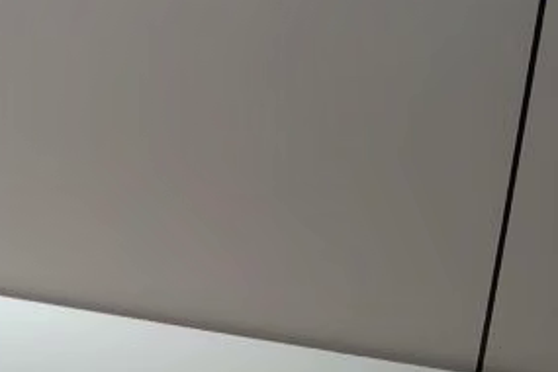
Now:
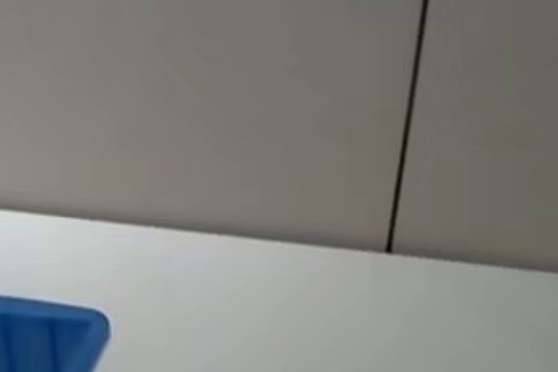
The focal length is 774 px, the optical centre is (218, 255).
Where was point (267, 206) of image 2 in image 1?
[357, 322]
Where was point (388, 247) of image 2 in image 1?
[479, 369]
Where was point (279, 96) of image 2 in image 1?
[372, 218]
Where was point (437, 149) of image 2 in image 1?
[531, 274]
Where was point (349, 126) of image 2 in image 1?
[442, 248]
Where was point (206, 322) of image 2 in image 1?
out of view
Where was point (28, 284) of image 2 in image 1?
out of view
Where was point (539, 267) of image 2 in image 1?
out of view
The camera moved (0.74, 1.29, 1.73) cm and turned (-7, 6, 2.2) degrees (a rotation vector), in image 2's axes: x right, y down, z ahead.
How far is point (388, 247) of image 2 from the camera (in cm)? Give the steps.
Same point in image 1: (479, 369)
Lens distortion: small
Without the rotation = (479, 369) rotated by (7, -6, -2.2) degrees = (392, 264)
Disparity in y = 264 - 247 = 17 px
Pixels from centre = 264 - 255 = 9 px
Depth = (focal length * move down - pixels from centre * move ahead) / disparity = (774 * 1.29 - 9 * 1.73) / 17 = (998.46 - 15.57) / 17 = 982.89 / 17 = 57.8 cm
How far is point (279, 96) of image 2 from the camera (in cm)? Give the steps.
Same point in image 1: (372, 218)
Lens distortion: small
Without the rotation = (372, 218) rotated by (7, -6, -2.2) degrees = (287, 119)
Disparity in y = 119 - 96 = 23 px
Pixels from centre = 119 - 255 = -136 px
Depth = (focal length * move down - pixels from centre * move ahead) / disparity = (774 * 1.29 - (-136) * 1.73) / 23 = (998.46 - (-235.28)) / 23 = 1233.74 / 23 = 53.6 cm
